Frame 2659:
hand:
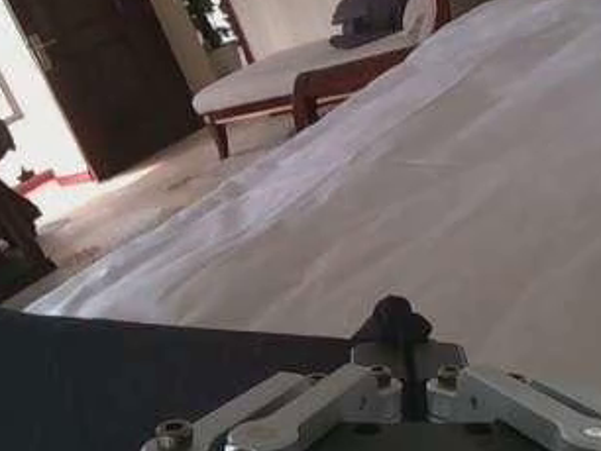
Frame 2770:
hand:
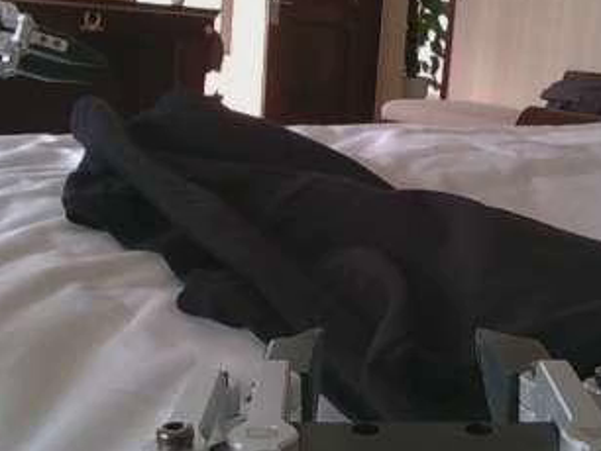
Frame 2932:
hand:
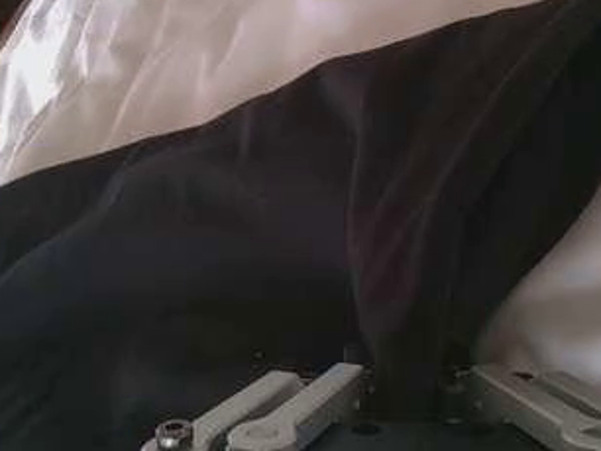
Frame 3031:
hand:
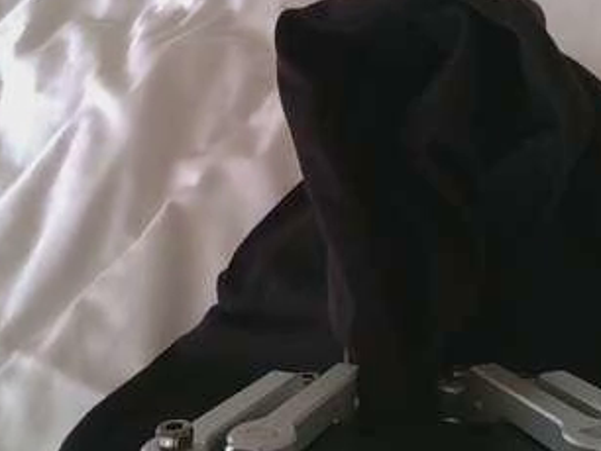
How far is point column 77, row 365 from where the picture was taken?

The distance from the camera to point column 77, row 365 comes out to 0.33 metres.

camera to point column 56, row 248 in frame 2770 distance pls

Point column 56, row 248 in frame 2770 appears at a camera distance of 0.45 metres.

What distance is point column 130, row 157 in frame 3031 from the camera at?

The depth of point column 130, row 157 in frame 3031 is 0.41 metres.

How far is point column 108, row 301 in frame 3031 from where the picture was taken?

The z-distance from the camera to point column 108, row 301 in frame 3031 is 0.35 metres.

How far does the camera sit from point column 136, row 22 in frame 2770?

From the look of it, point column 136, row 22 in frame 2770 is 3.36 metres from the camera.

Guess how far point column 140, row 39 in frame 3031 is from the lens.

The distance between the lens and point column 140, row 39 in frame 3031 is 0.49 metres.

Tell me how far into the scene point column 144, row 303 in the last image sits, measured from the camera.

Relative to the camera, point column 144, row 303 in the last image sits at a depth of 0.34 metres.

